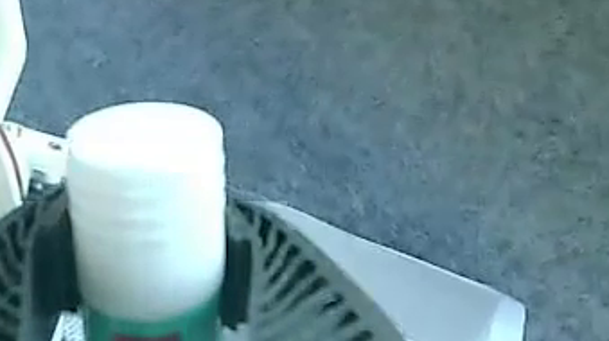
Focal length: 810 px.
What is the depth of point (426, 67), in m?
0.443
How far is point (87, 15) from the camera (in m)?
0.513
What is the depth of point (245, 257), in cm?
11.7
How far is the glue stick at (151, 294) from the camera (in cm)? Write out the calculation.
True span ≈ 2.0 cm
Edges: (82, 295), (219, 294)
Span in pixels = √((219 − 82)² + (295 − 294)²) = 137 px
Distance = focal length × true span ÷ span in pixels = 810 × 2.0 ÷ 137 = 11.8 cm
